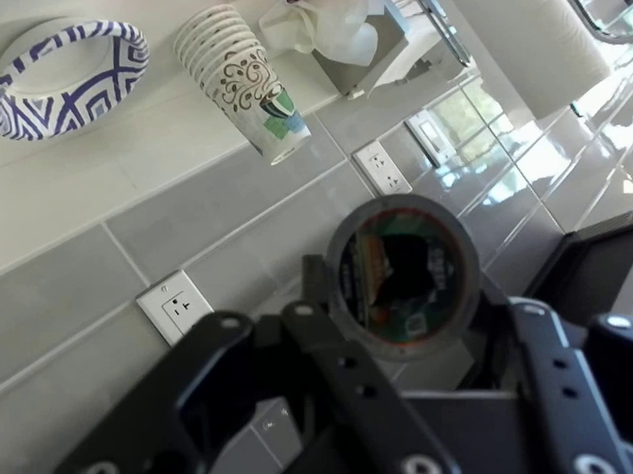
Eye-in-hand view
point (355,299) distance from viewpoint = 15 centimeters
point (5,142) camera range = 48 centimeters
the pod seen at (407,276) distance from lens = 15 centimeters
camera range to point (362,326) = 15 centimeters
